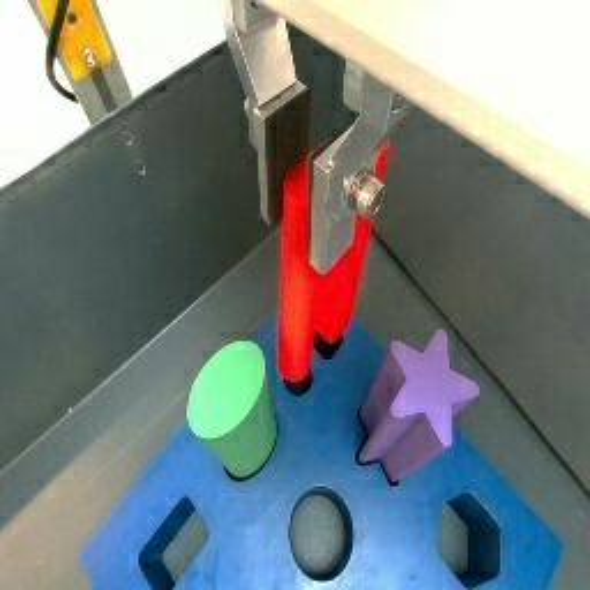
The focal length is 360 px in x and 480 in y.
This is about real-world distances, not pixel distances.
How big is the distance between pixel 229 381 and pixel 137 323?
190 mm

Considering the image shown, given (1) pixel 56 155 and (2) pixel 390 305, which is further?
(2) pixel 390 305

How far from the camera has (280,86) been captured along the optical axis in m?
0.13

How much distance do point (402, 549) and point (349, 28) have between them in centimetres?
23.8

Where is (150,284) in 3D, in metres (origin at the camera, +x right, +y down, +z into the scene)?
(-0.122, -0.007, 0.318)

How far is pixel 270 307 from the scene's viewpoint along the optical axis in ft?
1.16

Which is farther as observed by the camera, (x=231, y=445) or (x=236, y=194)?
(x=236, y=194)

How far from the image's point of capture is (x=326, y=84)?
337 millimetres

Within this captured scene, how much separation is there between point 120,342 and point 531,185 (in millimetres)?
362

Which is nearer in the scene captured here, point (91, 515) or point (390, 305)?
point (91, 515)

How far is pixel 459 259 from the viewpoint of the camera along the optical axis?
1.066 ft

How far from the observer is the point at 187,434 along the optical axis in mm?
262

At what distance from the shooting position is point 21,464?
1.000 ft

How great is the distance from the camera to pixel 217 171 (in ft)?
1.02

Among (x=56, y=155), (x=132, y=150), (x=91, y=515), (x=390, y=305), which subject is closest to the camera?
(x=56, y=155)

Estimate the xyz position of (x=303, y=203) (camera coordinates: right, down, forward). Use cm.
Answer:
(0.5, -2.5, 13.4)

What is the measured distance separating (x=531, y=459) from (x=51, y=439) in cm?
41.0

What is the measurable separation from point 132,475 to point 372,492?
0.644ft

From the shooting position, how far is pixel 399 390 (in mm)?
169

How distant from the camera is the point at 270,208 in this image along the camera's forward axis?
5.76 inches

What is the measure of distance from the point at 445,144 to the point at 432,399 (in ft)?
0.72

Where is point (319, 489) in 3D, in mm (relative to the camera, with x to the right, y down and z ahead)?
(22, 106, 260)

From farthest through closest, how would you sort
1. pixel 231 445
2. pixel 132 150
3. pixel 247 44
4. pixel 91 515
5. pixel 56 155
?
pixel 91 515 > pixel 132 150 > pixel 56 155 > pixel 231 445 > pixel 247 44
